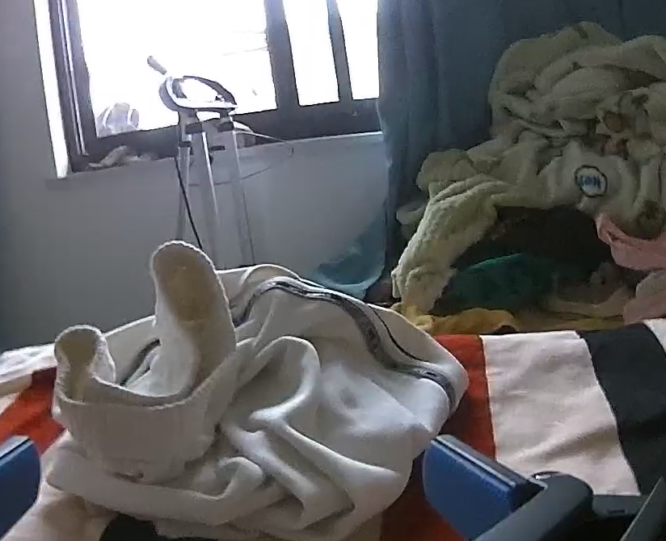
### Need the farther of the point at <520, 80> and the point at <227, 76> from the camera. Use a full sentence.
Of the point at <520, 80> and the point at <227, 76>, the more remote from the camera is the point at <227, 76>.

